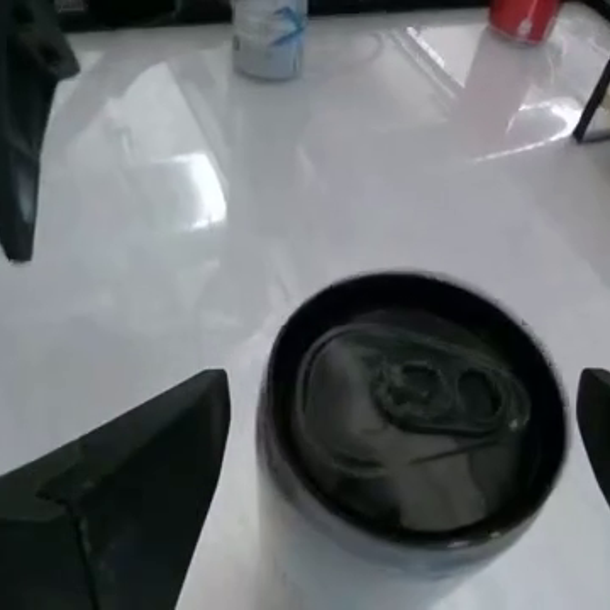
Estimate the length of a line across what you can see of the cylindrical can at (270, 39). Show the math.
Actual span ≈ 5.1 cm
Opposite edges: (232, 39), (302, 39)
Span in pixels = 302 - 232 = 70 px
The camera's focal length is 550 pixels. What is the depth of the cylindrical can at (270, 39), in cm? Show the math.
Depth = focal length · actual span / span in pixels = 550 · 5.1 / 70 = 40.1 cm
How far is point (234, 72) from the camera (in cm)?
43.2
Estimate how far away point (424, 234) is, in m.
0.348
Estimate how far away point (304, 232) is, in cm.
33.4
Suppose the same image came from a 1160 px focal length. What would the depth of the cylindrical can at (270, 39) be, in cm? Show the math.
Depth = focal length · actual span / span in pixels = 1160 · 5.1 / 70 = 84.5 cm
